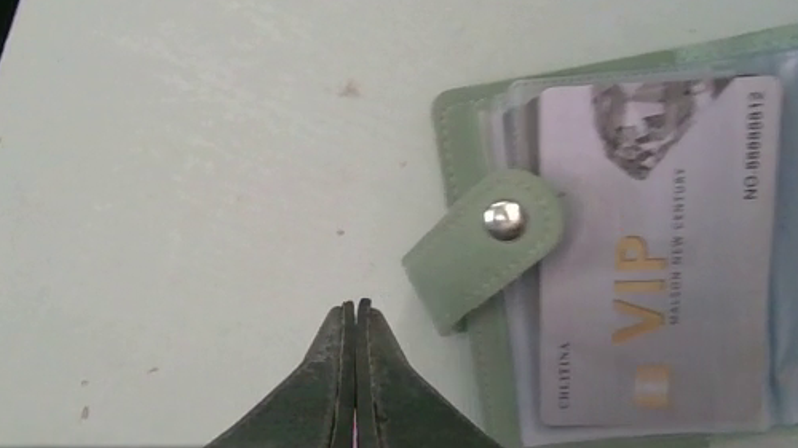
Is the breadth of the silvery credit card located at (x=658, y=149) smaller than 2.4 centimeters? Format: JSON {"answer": false}
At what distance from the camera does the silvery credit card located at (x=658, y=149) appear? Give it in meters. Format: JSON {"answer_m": 0.17}
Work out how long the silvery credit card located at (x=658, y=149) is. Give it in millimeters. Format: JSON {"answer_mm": 92}
